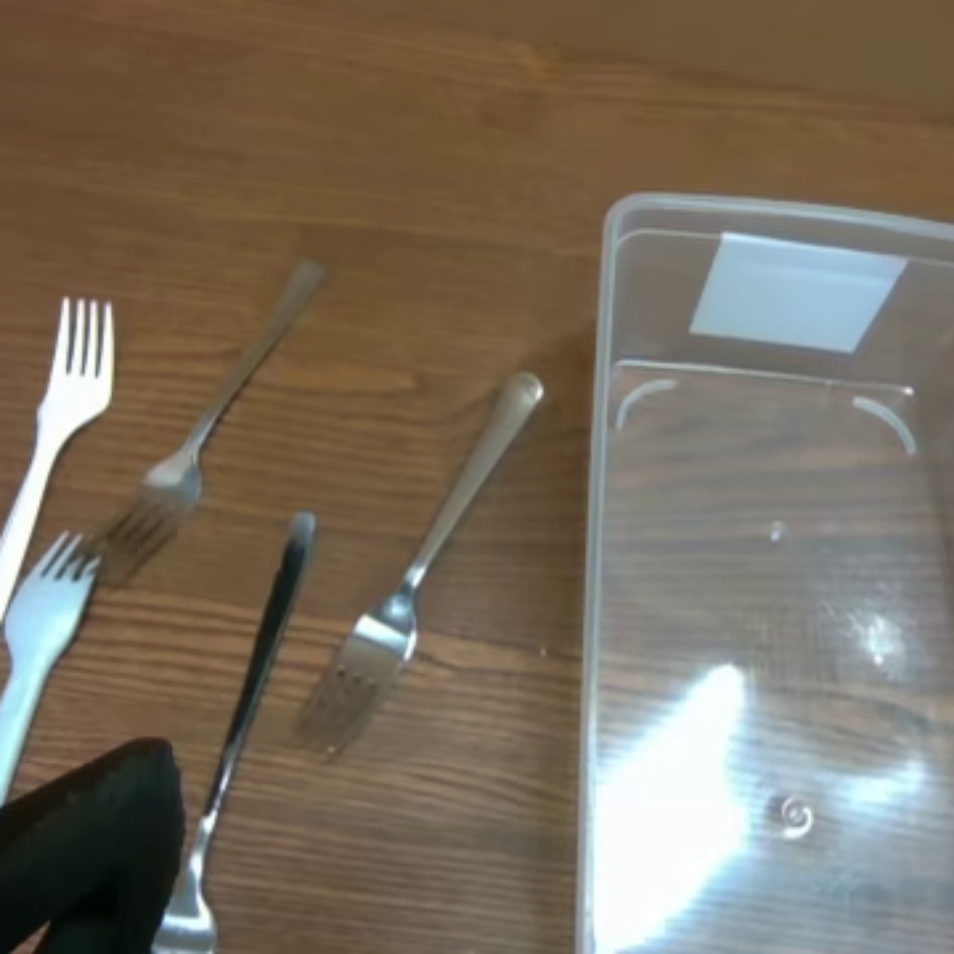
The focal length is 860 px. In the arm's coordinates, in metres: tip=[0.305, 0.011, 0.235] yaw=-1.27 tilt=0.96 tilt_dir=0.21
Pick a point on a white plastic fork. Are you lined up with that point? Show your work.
White plastic fork: pixel (80, 380)
Going straight down, the gripper lands at: (510, 891)
Offset right in the picture ≈ -0.201 m
Offset up in the picture ≈ 0.202 m
Picture right, in the arm's axes = (cos(yaw), sin(yaw)) = (cos(-1.27), sin(-1.27)) = (0.296, -0.955)
Picture up, in the arm's axes = (-sin(yaw), cos(yaw)) = (0.955, 0.296)
Move = offset right × picture right + offset up × picture up = -0.201 × (0.296, -0.955) + 0.202 × (0.955, 0.296) = (0.133, 0.252) m
Goal = tip + move = (0.305, 0.011) + (0.133, 0.252) = (0.438, 0.263) m
Length of the move = √(0.133² + 0.252²) = 0.285 m
Lined up (within 0.02 m)? 0.285 ≥ 0.02, so no
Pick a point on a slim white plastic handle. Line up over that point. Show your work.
Slim white plastic handle: pixel (22, 520)
Going straight down, the gripper lands at: (510, 891)
Offset right in the picture ≈ -0.206 m
Offset up in the picture ≈ 0.133 m
Picture right, in the arm's axes = (cos(yaw), sin(yaw)) = (cos(-1.27), sin(-1.27)) = (0.296, -0.955)
Picture up, in the arm's axes = (-sin(yaw), cos(yaw)) = (0.955, 0.296)
Move = offset right × picture right + offset up × picture up = -0.206 × (0.296, -0.955) + 0.133 × (0.955, 0.296) = (0.066, 0.236) m
Goal = tip + move = (0.305, 0.011) + (0.066, 0.236) = (0.371, 0.247) m
Length of the move = √(0.066² + 0.236²) = 0.245 m
Lined up before moving (within 0.02 m)? 0.245 ≥ 0.02, so no
